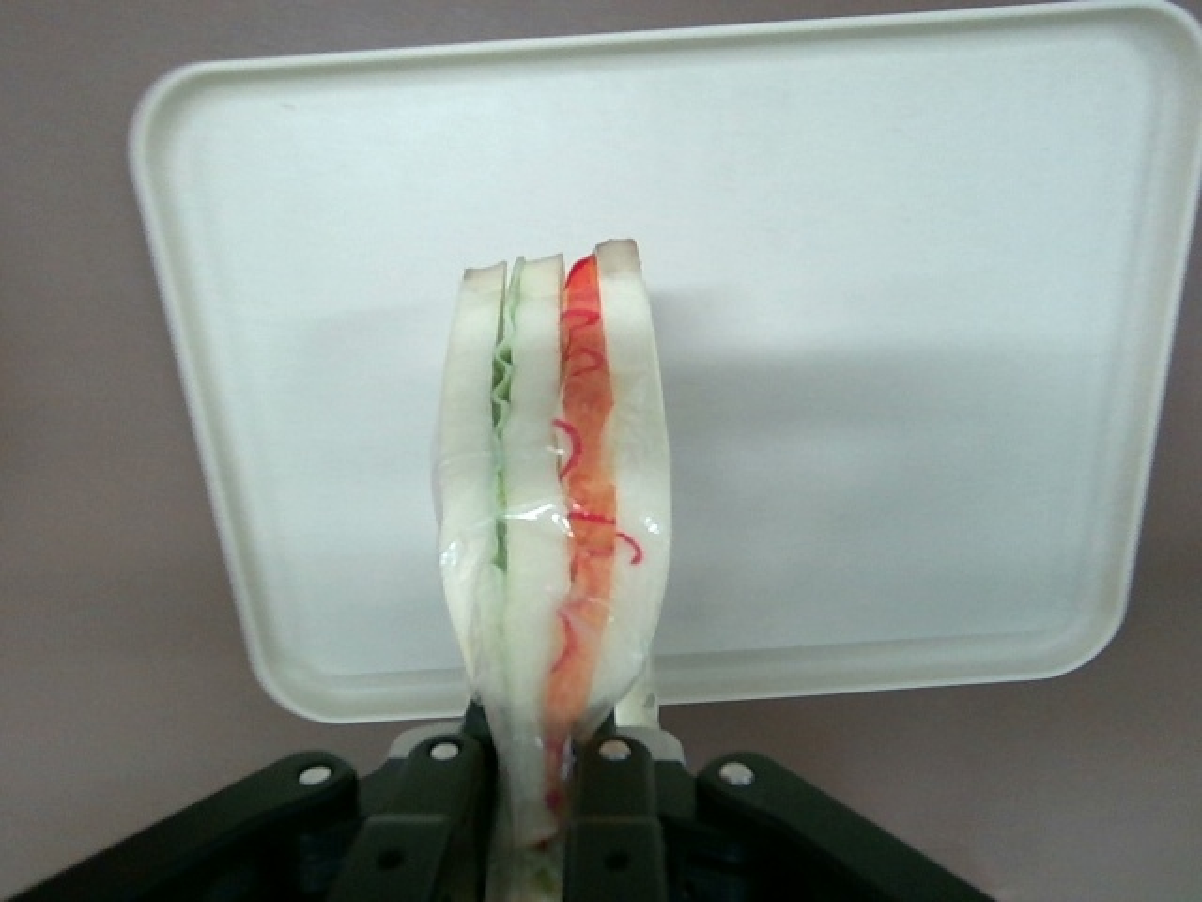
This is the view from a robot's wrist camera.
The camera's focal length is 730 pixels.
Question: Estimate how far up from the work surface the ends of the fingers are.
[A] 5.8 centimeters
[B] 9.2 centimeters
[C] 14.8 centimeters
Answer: [C]

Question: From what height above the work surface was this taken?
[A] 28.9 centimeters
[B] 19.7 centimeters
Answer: [A]

